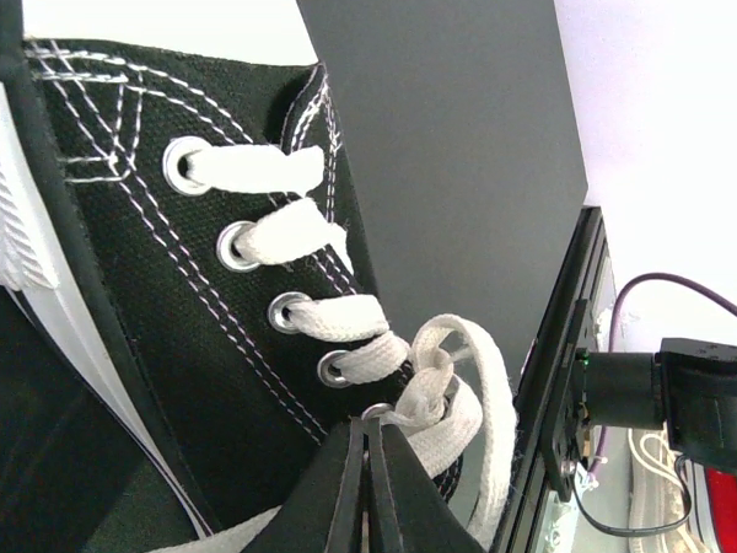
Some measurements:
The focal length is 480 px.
Tell me how far into the scene the spot at (53, 234) sits, measured from the camera. [inches] Reply in plain English.
Answer:
Estimated at 2.9 inches.
The spot at (731, 7) is how far from the camera, in inches? Reply in plain English.
Answer:
19.2 inches or so.
Quick one: depth of the spot at (114, 70), in inches? Reply in plain English.
Answer:
Looks like 2.8 inches.
If I'm looking through this camera, how far away is the spot at (235, 253), in inches? Reply in plain English.
Answer:
It's roughly 3.5 inches from the lens.
Are the camera and the spot at (85, 241) separated by more than 2.2 inches? Yes or no?
Answer:
Yes.
Tell me which of the spot at (184, 375) and the spot at (681, 338) is more distant from the lens. Reply in plain English.
Answer:
Farther: the spot at (681, 338)
Measure the straight-line distance from the spot at (731, 7) to the spot at (53, 234). [inches] Reply in plain English.
Answer:
I'd say 25.1 inches.
